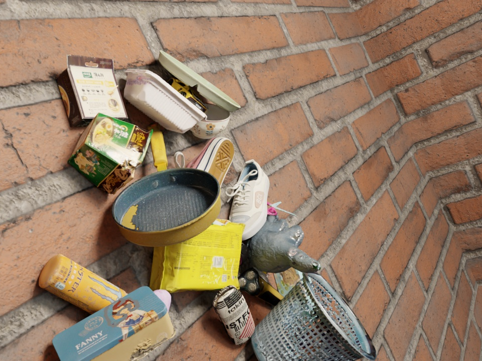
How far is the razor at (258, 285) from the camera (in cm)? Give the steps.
Opposite edges: (241, 273), (275, 305)
Real span across the line of sight ≈ 11.0 cm
Apparent span = √((275 − 241)² + (305 − 273)²) = 47 px
Focal length ≈ 460 px
Distance from the camera = focal length × real span / apparent span = 460 × 11.0 / 47 = 107.7 cm
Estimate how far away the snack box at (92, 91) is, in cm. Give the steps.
Opposite edges: (83, 55), (83, 126)
Real span across the line of sight ≈ 13.8 cm
Apparent span = 126 − 55 = 71 px
Distance from the camera = focal length × real span / apparent span = 460 × 13.8 / 71 = 89.4 cm
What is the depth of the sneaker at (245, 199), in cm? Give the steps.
Opposite edges: (250, 159), (244, 240)
Real span across the line of sight ≈ 19.8 cm
Apparent span = √((250 − 244)² + (240 − 159)²) = 81 px
Distance from the camera = focal length × real span / apparent span = 460 × 19.8 / 81 = 112.4 cm
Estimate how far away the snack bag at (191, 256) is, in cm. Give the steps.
Opposite edges: (153, 255), (240, 255)
Real span across the line of sight ≈ 17.7 cm
Apparent span = 240 − 153 = 87 px
Distance from the camera = focal length × real span / apparent span = 460 × 17.7 / 87 = 93.6 cm
